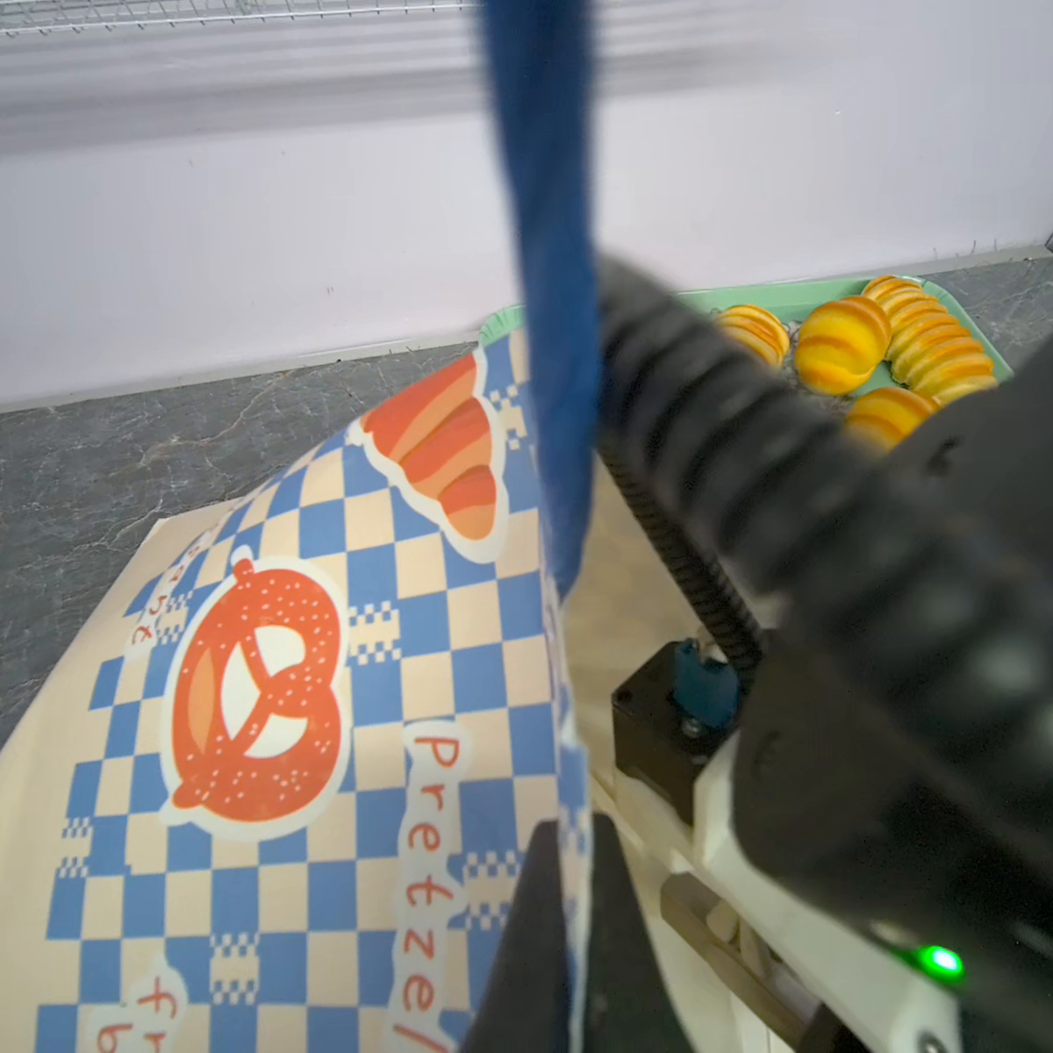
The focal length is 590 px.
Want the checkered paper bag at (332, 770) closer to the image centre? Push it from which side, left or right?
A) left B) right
A

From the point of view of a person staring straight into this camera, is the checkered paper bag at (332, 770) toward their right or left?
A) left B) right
B

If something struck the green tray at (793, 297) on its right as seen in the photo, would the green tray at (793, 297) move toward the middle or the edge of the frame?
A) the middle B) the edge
A

